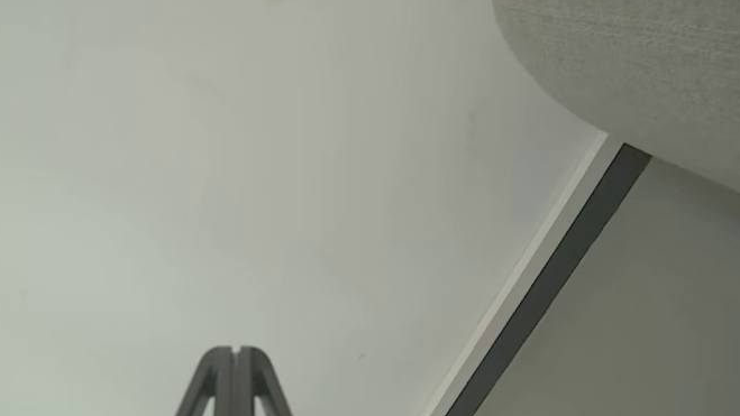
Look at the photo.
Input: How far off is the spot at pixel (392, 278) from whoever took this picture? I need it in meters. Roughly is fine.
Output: Around 0.66 m.
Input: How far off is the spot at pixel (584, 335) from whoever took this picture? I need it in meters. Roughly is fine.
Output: Around 0.68 m.
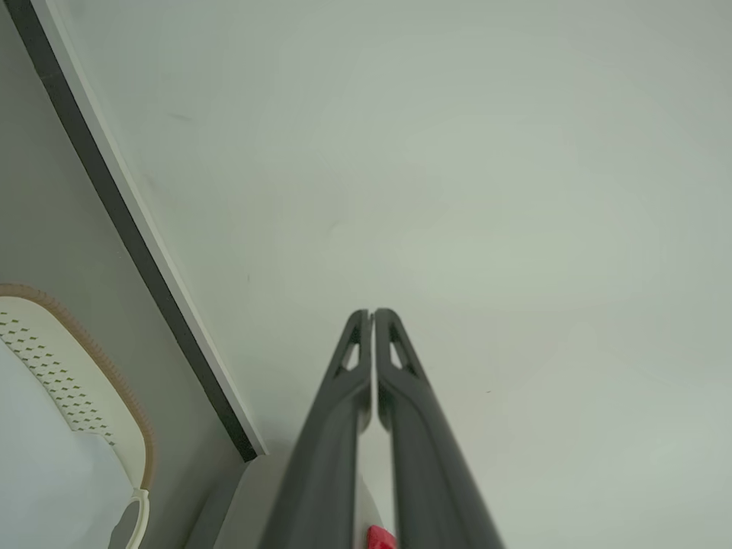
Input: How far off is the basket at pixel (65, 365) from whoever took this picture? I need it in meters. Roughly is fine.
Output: Around 0.40 m.
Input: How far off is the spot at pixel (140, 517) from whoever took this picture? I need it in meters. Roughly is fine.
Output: Around 0.40 m.
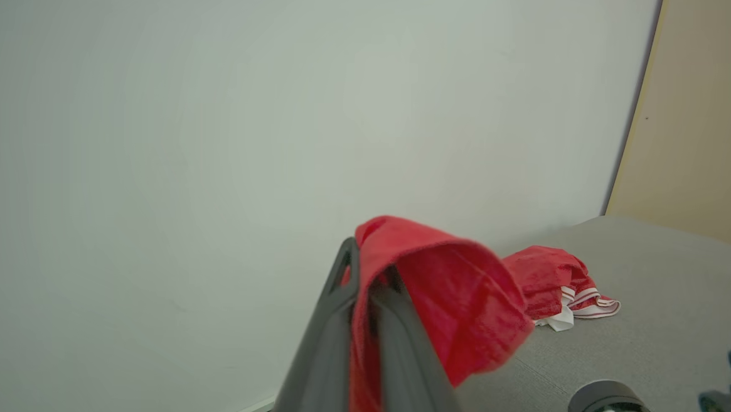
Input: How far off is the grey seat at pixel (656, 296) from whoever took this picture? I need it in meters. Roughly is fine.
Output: Around 0.60 m.
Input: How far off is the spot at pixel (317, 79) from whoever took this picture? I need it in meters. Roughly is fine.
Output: Around 0.55 m.
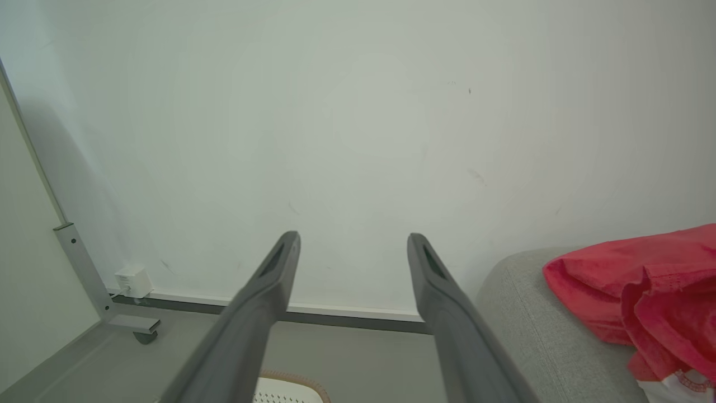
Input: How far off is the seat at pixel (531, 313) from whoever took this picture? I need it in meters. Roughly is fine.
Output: Around 0.34 m.
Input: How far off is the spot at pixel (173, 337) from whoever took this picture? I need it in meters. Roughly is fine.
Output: Around 0.81 m.
